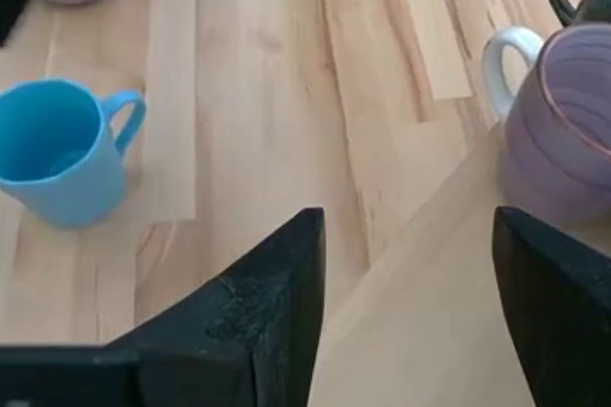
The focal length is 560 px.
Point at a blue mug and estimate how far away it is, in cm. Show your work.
Location: (45, 148)
Edges: (35, 212), (69, 81)
Apparent size = √((69 − 35)² + (212 − 81)²) = 135 px
Actual size ≈ 9.9 cm
Distance from the camera = focal length × actual size / apparent size = 560 × 9.9 / 135 = 41.1 cm
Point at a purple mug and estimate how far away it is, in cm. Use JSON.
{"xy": [604, 114], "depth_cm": 32.5}
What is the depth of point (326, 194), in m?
0.491
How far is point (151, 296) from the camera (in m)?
0.427
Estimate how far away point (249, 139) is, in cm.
51.1
